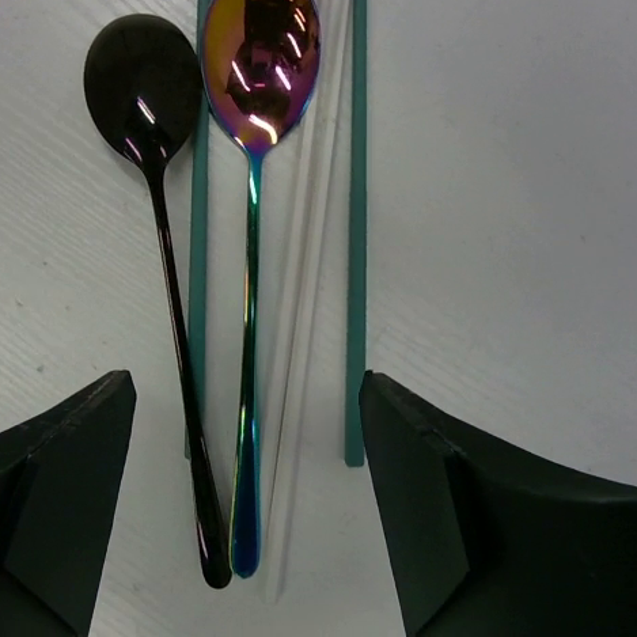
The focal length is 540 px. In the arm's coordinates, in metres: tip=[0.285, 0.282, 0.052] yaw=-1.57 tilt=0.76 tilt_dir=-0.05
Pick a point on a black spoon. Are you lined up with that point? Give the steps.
Black spoon: at (144, 83)
Spot straight below the gripper: (240, 354)
Offset right in the image ≈ -0.031 m
Offset up in the image ≈ 0.091 m
Image right, in the arm's axes = (cos(yaw), sin(yaw)) = (cos(-1.57), sin(-1.57)) = (0.001, -1.000)
Image up, in the arm's axes = (-sin(yaw), cos(yaw)) = (1.000, 0.001)
Move = offset right * image right + offset up * image up = -0.031 * (0.001, -1.000) + 0.091 * (1.000, 0.001) = (0.091, 0.031) m
New position = tip + move = (0.285, 0.282) + (0.091, 0.031) = (0.376, 0.313) m
Distance to move = sqrt(0.091^2 + 0.031^2) = 0.096 m
Lined up (within 0.02 m)? 0.096 >= 0.02, so no
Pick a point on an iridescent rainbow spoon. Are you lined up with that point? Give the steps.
Iridescent rainbow spoon: at (262, 31)
Spot straight below the gripper: (240, 354)
Offset right in the image ≈ 0.007 m
Offset up in the image ≈ 0.104 m
Image right, in the arm's axes = (cos(yaw), sin(yaw)) = (cos(-1.57), sin(-1.57)) = (0.001, -1.000)
Image up, in the arm's axes = (-sin(yaw), cos(yaw)) = (1.000, 0.001)
Move = offset right * image right + offset up * image up = 0.007 * (0.001, -1.000) + 0.104 * (1.000, 0.001) = (0.104, -0.007) m
New position = tip + move = (0.285, 0.282) + (0.104, -0.007) = (0.389, 0.275) m
Distance to move = sqrt(0.104^2 + (-0.007)^2) = 0.104 m
Lined up (within 0.02 m)? 0.104 >= 0.02, so no
